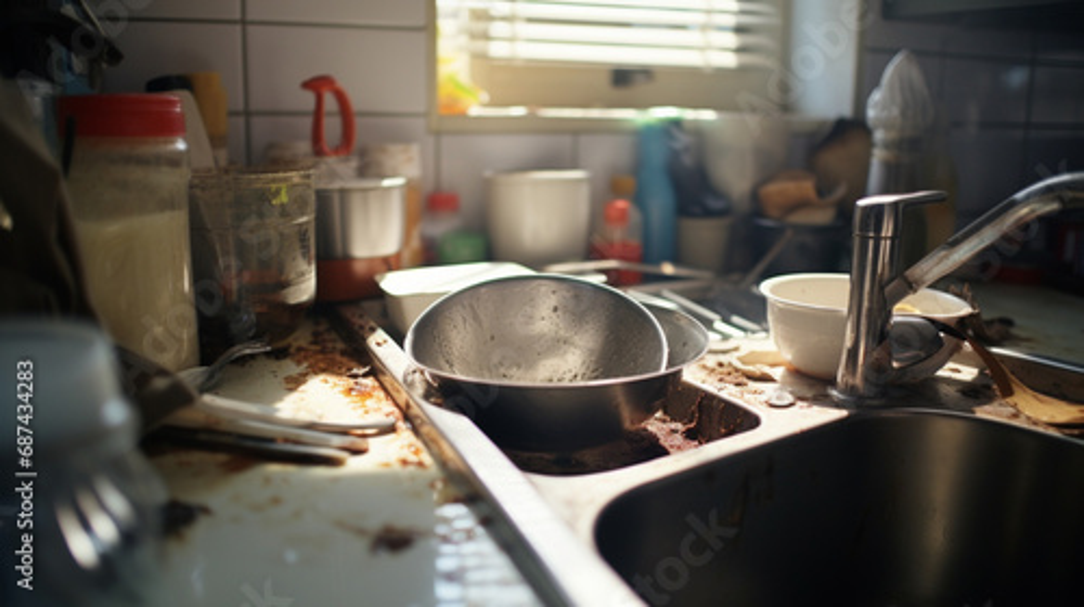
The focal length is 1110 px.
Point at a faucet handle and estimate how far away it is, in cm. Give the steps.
Pixel: (887, 211)
Edges: (855, 226), (941, 191)
Size in the image = sqrt((941 - 855)^2 + (226 - 191)^2) = 93 px
Physical size: about 6.9 cm
Distance from the camera = focal length * physical size / size in the image = 1110 * 6.9 / 93 = 82.4 cm
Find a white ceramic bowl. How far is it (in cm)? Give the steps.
Pixel: (827, 317)
Edges: (768, 324), (970, 306)
Size in the image = sqrt((970 - 768)^2 + (324 - 306)^2) = 203 px
Physical size: about 16.5 cm
Distance from the camera = focal length * physical size / size in the image = 1110 * 16.5 / 203 = 90.2 cm
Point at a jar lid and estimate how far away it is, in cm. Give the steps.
Pixel: (122, 115)
Edges: (57, 113), (183, 118)
Size in the image = sqrt((183 - 57)^2 + (118 - 113)^2) = 126 px
Physical size: about 8.5 cm
Distance from the camera = focal length * physical size / size in the image = 1110 * 8.5 / 126 = 74.9 cm
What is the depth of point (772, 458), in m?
0.79
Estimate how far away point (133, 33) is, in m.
1.09
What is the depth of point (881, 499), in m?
0.86
